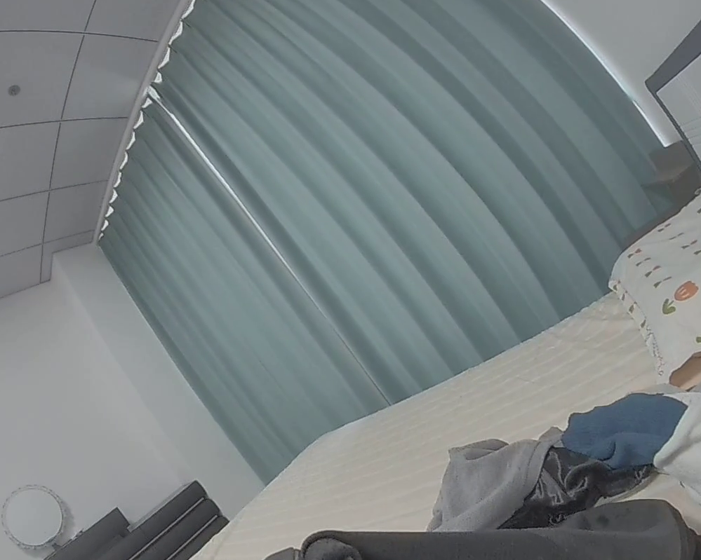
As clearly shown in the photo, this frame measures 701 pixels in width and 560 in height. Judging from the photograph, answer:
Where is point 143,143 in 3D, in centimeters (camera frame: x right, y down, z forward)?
(-143.9, -105.1, 235.9)

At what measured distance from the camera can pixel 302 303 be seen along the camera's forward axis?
2.046m

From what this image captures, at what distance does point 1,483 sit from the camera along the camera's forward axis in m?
1.613

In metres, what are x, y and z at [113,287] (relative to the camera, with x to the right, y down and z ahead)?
(-2.111, -0.010, 2.868)

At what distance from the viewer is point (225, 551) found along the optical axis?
97.8 centimetres

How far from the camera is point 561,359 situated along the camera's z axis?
89.4 cm

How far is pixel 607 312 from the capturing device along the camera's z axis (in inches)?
37.24

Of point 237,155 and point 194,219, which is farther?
point 194,219

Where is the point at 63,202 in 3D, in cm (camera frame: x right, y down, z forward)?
(-217.7, -71.4, 233.5)

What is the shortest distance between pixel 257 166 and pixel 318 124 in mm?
432

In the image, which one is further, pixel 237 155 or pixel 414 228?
pixel 237 155

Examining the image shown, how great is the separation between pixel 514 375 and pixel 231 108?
6.286ft

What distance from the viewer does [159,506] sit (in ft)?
7.430

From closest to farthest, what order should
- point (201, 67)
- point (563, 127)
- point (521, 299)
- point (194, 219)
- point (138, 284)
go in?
point (563, 127)
point (521, 299)
point (201, 67)
point (194, 219)
point (138, 284)

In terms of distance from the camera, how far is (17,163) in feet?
5.747

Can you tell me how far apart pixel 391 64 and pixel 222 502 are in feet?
10.127

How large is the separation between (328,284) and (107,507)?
2.441m

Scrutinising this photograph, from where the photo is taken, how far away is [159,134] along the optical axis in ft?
7.401

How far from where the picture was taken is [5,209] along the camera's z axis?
6.224 feet

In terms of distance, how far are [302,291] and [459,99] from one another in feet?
4.014

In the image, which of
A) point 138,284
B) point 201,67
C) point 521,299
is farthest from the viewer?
point 138,284

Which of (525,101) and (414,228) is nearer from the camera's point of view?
(525,101)

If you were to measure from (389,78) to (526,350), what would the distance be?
122.7 cm
